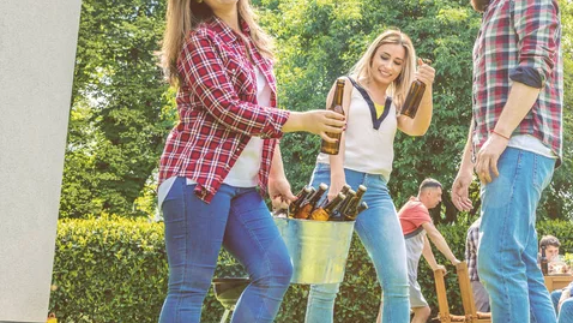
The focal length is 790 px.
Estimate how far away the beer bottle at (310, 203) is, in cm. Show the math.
Endpoints: (324, 184), (301, 219)
Physical size ≈ 20.5 cm
Size in pixels = sqrt((324 - 301)^2 + (219 - 184)^2) = 42 px
Distance = focal length * physical size / size in pixels = 790 * 20.5 / 42 = 385.6 cm
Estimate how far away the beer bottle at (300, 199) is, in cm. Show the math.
Endpoints: (309, 187), (289, 216)
Physical size ≈ 17.6 cm
Size in pixels = sqrt((309 - 289)^2 + (216 - 187)^2) = 35 px
Distance = focal length * physical size / size in pixels = 790 * 17.6 / 35 = 397.3 cm
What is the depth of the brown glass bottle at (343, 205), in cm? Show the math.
Endpoints: (347, 186), (335, 220)
Physical size ≈ 17.7 cm
Size in pixels = sqrt((347 - 335)^2 + (220 - 186)^2) = 36 px
Distance = focal length * physical size / size in pixels = 790 * 17.7 / 36 = 388.4 cm
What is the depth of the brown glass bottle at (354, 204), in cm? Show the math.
Endpoints: (366, 188), (344, 220)
Physical size ≈ 19.2 cm
Size in pixels = sqrt((366 - 344)^2 + (220 - 188)^2) = 39 px
Distance = focal length * physical size / size in pixels = 790 * 19.2 / 39 = 388.9 cm
